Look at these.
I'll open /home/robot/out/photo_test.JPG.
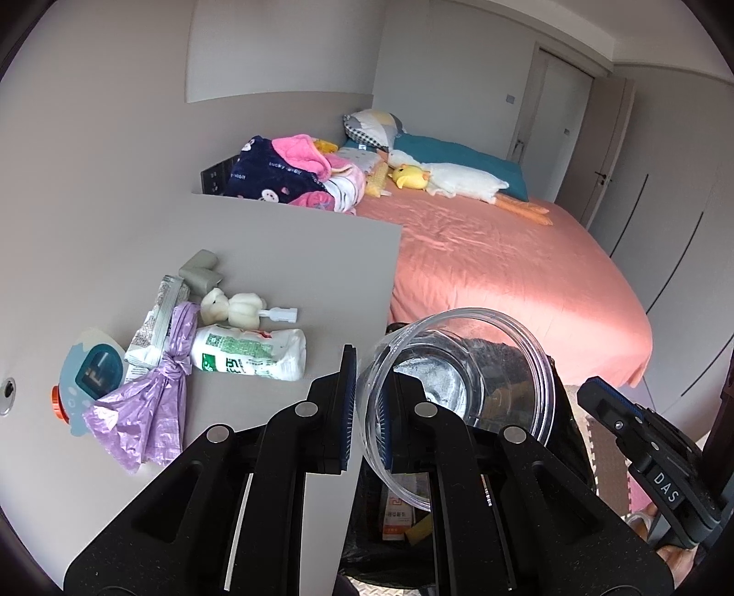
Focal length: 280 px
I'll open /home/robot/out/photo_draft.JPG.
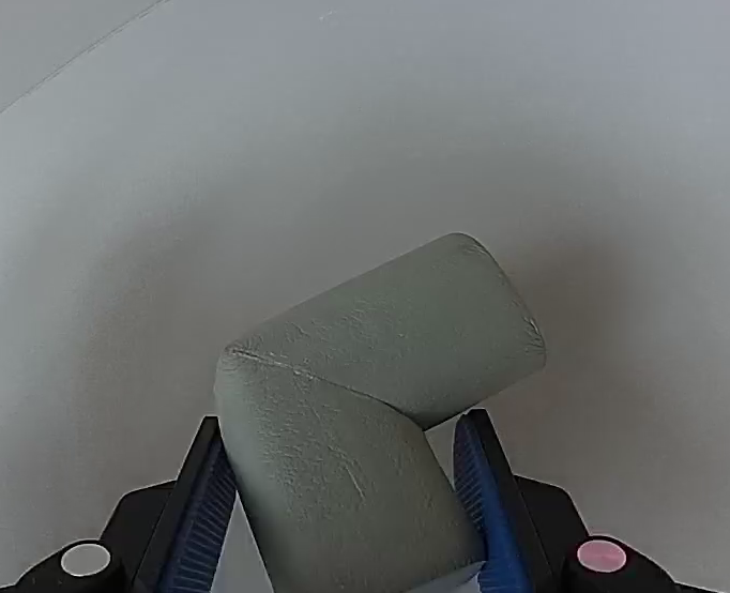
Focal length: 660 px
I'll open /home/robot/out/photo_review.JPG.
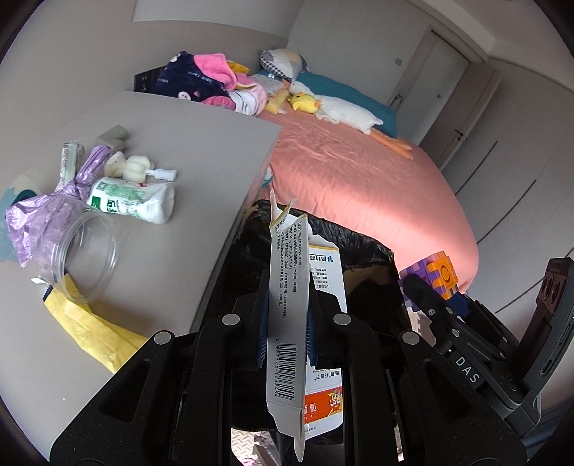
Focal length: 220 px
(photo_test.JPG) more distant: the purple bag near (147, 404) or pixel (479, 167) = pixel (479, 167)
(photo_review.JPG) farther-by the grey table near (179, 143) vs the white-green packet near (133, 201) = 140 mm
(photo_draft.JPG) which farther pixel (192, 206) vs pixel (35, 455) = pixel (192, 206)
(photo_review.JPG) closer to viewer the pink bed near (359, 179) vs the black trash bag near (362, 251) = the black trash bag
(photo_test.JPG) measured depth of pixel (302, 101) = 969 mm
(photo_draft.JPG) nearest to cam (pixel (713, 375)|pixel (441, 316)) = pixel (441, 316)
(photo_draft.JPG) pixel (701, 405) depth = 154 mm
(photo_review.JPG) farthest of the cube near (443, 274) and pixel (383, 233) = pixel (383, 233)
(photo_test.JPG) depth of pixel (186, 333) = 205 mm
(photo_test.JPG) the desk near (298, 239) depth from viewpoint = 434 mm
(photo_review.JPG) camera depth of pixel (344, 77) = 2318 mm
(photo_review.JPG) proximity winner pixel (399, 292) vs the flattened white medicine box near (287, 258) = the flattened white medicine box near (287, 258)
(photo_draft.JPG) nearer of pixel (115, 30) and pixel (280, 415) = pixel (280, 415)
